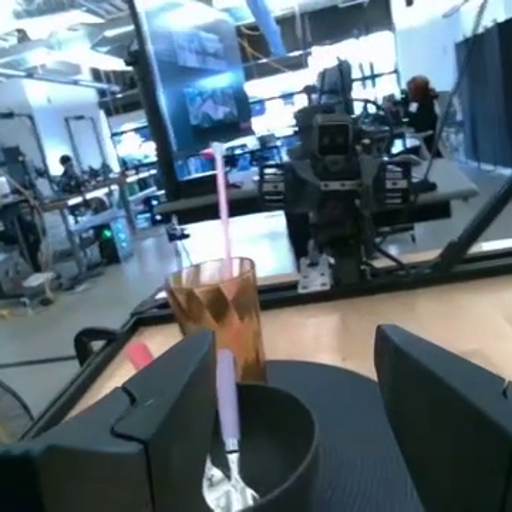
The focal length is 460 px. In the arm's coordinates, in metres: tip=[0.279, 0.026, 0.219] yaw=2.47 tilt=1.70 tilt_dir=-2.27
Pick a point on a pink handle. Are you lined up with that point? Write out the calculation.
Pink handle: pixel (228, 407)
Where the gripper would land if lowered straight down: below the image
Error right in the image ≈ -0.057 m
Error up in the image ≈ 0.226 m
Image right, in the arm's axes = (cos(yaw), sin(yaw)) = (cos(2.47), sin(2.47)) = (-0.783, 0.622)
Image up, in the arm's axes = (-sin(yaw), cos(yaw)) = (-0.622, -0.783)
Move = error right × image right + error up × image up = -0.057 × (-0.783, 0.622) + 0.226 × (-0.622, -0.783) = (-0.096, -0.212) m
Target = tip + move = (0.279, 0.026) + (-0.096, -0.212) = (0.183, -0.186) m
Length of the move = √((-0.096)² + (-0.212)²) = 0.233 m
Lined up (within 0.02 m)? 0.233 ≥ 0.02, so no
